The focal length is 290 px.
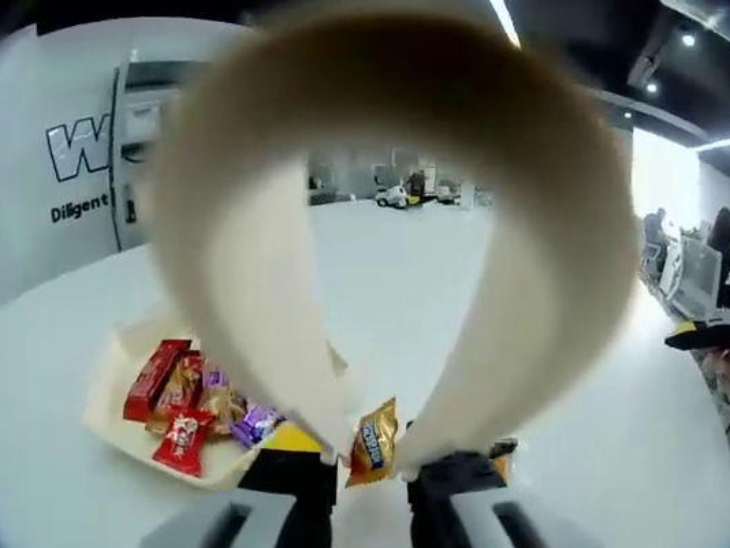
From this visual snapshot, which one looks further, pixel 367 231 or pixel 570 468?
pixel 367 231

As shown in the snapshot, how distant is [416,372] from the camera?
226 millimetres

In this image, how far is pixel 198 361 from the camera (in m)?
0.19

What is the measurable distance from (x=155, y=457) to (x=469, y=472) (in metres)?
0.15

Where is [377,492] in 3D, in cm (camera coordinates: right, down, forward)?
(0.7, 12.0, 12.6)

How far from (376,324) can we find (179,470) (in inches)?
9.03

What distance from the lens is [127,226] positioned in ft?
4.44

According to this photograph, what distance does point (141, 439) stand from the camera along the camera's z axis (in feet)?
0.39

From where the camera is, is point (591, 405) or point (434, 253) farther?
point (434, 253)

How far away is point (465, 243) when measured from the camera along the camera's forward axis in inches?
24.63

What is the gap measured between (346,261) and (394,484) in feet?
1.25

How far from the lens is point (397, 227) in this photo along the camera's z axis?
738 mm

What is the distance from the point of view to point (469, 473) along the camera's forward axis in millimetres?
61

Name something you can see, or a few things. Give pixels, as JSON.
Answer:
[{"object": "white table", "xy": [637, 432]}, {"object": "gold-wrapped candy", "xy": [371, 446]}, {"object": "container", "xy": [111, 377]}]

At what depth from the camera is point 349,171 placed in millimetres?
2710

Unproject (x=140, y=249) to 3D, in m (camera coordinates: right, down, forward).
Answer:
(-0.583, -0.077, 0.582)

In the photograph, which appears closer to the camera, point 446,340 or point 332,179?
point 446,340

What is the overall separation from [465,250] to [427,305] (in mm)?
281
